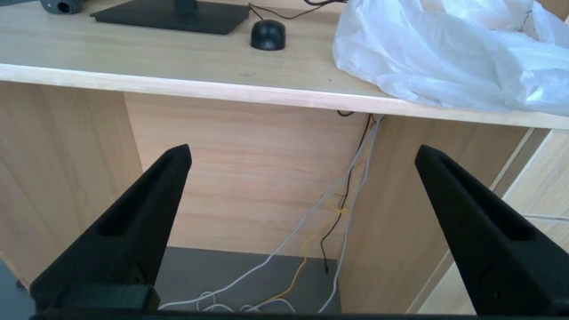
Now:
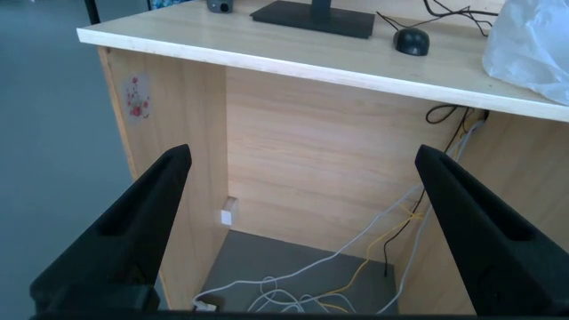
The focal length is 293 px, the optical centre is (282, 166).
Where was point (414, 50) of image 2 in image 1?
[266, 44]
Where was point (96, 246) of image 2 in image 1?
on the gripper
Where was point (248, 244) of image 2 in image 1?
[183, 258]
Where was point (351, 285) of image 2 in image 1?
[292, 288]
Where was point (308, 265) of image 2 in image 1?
[247, 272]
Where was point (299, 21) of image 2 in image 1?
[154, 20]
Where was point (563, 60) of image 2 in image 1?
[390, 47]
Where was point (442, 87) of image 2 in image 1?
[271, 87]
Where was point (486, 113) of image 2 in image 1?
hidden
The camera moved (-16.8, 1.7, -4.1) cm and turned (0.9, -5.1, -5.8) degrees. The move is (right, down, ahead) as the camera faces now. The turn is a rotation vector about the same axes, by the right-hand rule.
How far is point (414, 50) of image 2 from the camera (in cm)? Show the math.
In image 1: (266, 44)
Lens distortion: small
With the camera's turn undone = (266, 44) rotated by (-0.9, 5.1, 5.8) degrees = (304, 50)
Shift in x = 304 - 414 = -110 px
Pixels from centre = 304 - 282 = 22 px
Depth = (focal length * move right - pixels from centre * move ahead) / shift = (293 * (-16.8) - 22 * (-4.1)) / (-110) = (-4922.4 - (-90.2)) / (-110) = -4832.2 / (-110) = 43.9 cm
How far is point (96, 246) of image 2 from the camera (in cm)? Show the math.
In image 1: it moves with the camera, so can't triangulate
Estimated depth ≈ 7.5 cm
